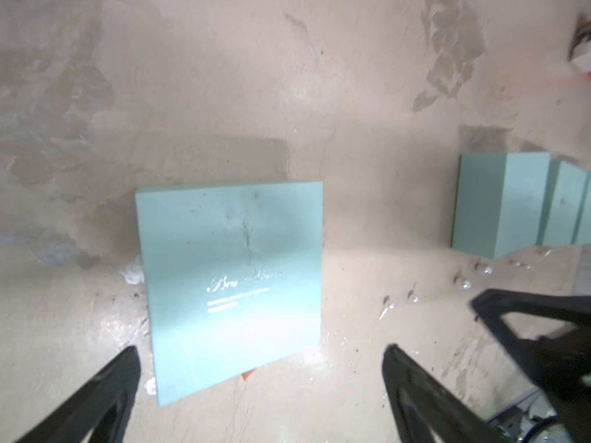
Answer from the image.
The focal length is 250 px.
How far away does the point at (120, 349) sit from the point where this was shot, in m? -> ~0.121 metres
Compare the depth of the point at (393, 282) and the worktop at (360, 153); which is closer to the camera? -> the worktop at (360, 153)
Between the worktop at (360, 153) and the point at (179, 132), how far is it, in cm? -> ~12.9 centimetres
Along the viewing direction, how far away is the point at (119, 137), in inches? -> ~4.2 inches
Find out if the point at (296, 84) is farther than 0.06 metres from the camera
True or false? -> true
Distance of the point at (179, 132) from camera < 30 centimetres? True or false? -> true
